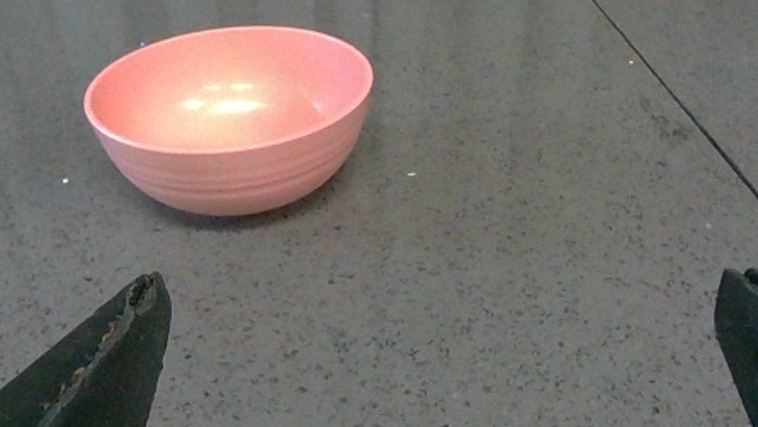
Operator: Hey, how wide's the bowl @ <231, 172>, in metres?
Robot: 0.115 metres
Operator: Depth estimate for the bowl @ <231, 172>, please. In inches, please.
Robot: 10.9 inches
